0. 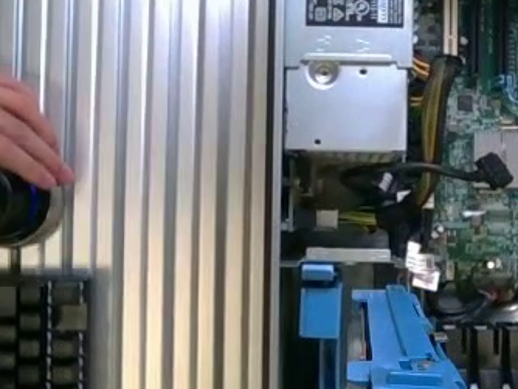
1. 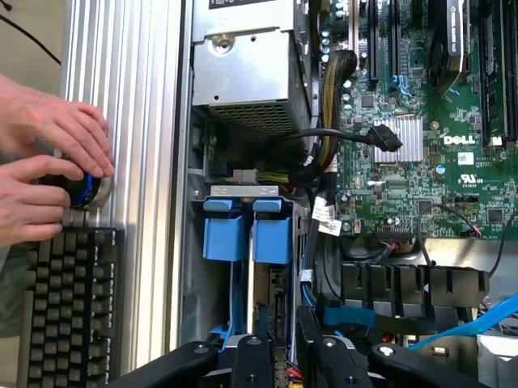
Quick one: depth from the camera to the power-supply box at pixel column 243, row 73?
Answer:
~19.7 cm.
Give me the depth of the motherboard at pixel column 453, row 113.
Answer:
~30.1 cm.
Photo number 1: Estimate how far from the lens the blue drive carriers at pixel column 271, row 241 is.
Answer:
~19.4 cm.
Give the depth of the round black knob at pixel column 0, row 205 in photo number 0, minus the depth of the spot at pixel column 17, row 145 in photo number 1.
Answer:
10.7 cm.
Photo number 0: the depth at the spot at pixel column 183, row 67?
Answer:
~49.8 cm.
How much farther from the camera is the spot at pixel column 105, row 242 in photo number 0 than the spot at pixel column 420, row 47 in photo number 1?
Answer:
18.9 cm.
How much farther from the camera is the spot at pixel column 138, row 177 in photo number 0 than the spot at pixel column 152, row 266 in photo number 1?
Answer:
11.6 cm.
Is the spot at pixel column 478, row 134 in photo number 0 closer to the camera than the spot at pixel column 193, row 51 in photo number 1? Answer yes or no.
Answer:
No.
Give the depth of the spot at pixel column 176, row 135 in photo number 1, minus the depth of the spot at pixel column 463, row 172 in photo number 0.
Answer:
-16.3 cm.
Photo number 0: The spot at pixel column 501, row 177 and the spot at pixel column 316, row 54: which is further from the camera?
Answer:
The spot at pixel column 501, row 177.
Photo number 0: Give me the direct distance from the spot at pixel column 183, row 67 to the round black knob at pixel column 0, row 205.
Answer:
~16.8 cm.
